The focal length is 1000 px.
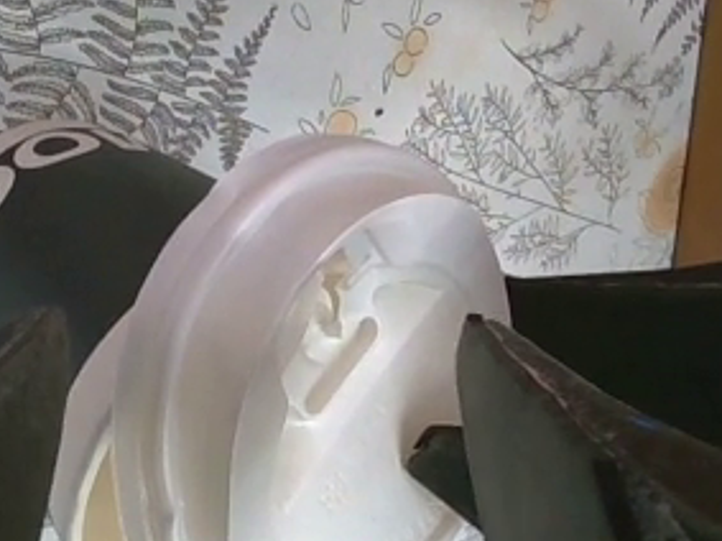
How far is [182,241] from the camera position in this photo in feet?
0.498

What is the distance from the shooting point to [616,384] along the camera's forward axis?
21.5 cm

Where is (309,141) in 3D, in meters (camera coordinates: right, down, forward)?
(-0.009, -0.021, 0.166)

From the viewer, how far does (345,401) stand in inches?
6.58

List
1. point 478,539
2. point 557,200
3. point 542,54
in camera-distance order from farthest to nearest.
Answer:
point 478,539 → point 557,200 → point 542,54

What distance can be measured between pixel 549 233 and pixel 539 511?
0.309 metres

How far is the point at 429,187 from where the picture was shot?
17.0 cm

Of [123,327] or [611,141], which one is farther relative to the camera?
[611,141]

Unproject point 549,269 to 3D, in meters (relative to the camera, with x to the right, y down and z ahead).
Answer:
(0.077, -0.001, 0.424)

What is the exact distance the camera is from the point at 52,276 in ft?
0.625

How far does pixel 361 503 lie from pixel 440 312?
1.42 inches

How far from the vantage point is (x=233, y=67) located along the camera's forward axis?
27.3cm

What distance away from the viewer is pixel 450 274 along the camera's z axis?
179 mm

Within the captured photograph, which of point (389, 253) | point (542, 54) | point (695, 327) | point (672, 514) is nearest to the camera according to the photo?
point (672, 514)

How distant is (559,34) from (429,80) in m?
0.063

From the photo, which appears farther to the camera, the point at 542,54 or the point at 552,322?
the point at 542,54

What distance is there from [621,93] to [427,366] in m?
0.255

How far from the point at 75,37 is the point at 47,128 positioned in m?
0.024

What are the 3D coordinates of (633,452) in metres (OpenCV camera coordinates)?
(0.025, 0.017, 0.095)

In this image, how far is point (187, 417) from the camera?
0.148 meters

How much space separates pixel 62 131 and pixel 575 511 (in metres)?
0.173

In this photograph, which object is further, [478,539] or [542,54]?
[478,539]

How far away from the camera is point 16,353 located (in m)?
0.123
